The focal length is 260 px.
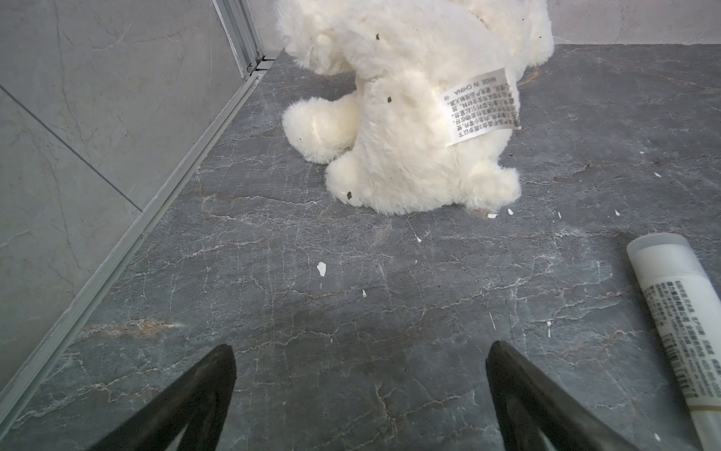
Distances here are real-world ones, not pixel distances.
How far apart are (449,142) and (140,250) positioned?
0.765 ft

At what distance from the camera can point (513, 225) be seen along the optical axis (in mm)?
186

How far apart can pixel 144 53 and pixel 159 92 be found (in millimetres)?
36

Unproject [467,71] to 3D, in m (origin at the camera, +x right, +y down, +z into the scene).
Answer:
(0.050, -0.067, 0.118)

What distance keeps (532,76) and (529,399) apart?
1.092 ft

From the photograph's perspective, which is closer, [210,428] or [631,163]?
[210,428]

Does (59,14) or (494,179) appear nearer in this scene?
(494,179)

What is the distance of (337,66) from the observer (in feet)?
0.504

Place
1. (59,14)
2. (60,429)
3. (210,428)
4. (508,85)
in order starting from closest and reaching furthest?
1. (210,428)
2. (508,85)
3. (60,429)
4. (59,14)

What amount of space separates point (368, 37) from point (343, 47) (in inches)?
0.68

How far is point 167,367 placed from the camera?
0.503 ft

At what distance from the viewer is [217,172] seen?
0.242 m

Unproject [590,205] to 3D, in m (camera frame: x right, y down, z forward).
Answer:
(0.170, -0.014, 0.189)

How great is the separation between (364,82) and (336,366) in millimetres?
148

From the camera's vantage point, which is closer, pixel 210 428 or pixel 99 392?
pixel 210 428

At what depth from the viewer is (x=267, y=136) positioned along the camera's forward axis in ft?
0.870

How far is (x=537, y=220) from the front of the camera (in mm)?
186

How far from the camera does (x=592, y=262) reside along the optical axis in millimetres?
166

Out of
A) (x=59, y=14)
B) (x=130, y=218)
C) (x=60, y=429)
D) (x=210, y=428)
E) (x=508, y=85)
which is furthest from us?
(x=130, y=218)

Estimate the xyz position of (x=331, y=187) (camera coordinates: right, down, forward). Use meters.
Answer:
(-0.022, -0.028, 0.198)

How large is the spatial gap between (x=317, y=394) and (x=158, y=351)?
0.334 ft

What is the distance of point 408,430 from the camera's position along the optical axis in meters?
0.129

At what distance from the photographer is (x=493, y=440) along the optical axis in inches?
4.91
